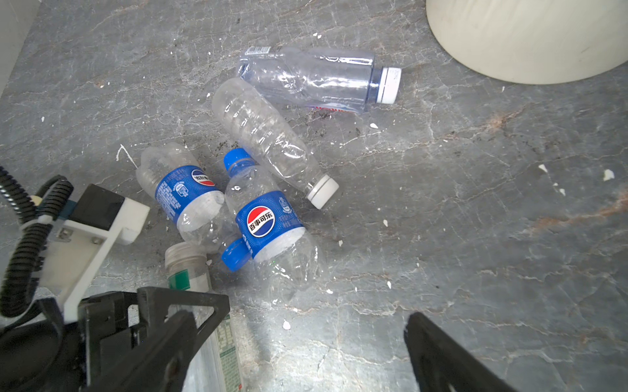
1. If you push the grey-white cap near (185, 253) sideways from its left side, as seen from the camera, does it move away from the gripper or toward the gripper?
toward the gripper
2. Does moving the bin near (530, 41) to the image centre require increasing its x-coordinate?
no
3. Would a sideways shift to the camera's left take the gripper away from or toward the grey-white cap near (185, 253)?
toward
